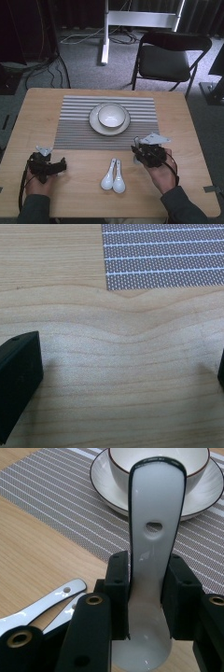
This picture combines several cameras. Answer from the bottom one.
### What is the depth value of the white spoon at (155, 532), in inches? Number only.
3.2

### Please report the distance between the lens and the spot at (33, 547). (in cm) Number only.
24.8

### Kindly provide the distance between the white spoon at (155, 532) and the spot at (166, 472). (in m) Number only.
0.022

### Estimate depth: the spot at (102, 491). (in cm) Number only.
27.0

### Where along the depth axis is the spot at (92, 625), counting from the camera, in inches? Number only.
2.3

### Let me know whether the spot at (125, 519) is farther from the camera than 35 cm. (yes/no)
no

